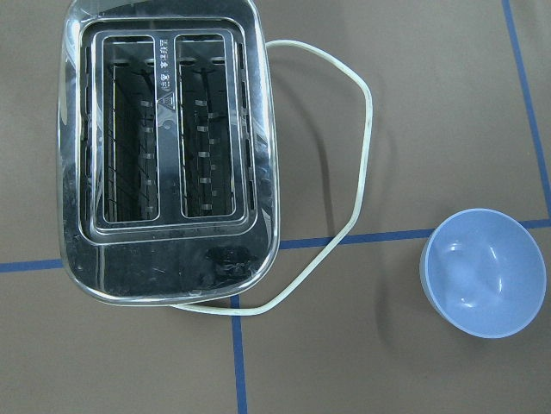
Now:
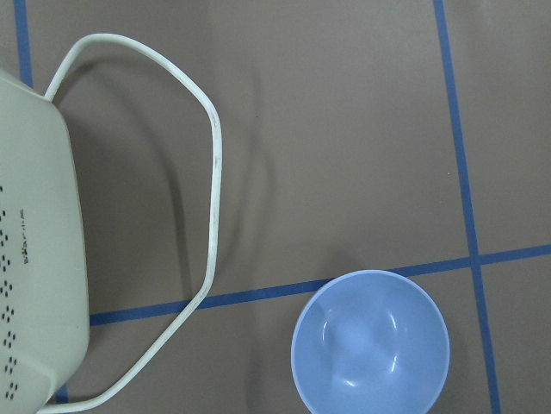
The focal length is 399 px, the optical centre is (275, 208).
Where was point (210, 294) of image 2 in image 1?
[350, 232]
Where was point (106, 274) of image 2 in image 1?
hidden
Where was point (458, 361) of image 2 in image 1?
[545, 302]
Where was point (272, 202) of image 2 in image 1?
[394, 167]
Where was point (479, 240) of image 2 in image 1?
out of view
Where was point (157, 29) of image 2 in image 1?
[311, 43]
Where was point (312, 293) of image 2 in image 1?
[427, 235]
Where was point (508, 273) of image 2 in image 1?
out of view
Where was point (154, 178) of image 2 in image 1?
[308, 145]
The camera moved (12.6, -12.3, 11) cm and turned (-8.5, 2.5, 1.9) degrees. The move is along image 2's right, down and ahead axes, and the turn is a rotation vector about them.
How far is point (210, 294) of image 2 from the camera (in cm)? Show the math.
In image 1: (350, 232)
Lens distortion: small
Corrected for the turn = (350, 232) rotated by (8.5, -2.5, -1.9) degrees = (332, 171)
Parallax in y = 171 - 294 = -123 px
Pixels from centre = 171 - 208 = -37 px
Depth = (focal length · move down - pixels from centre · move ahead) / parallax = (399 · (-12.3) - (-37) · 11) / (-123) = (-4907.7 - (-407)) / (-123) = -4500.7 / (-123) = 36.6 cm
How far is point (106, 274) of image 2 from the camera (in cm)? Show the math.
In image 1: hidden, so can't triangulate
Depth by eye ≈ 35.7 cm
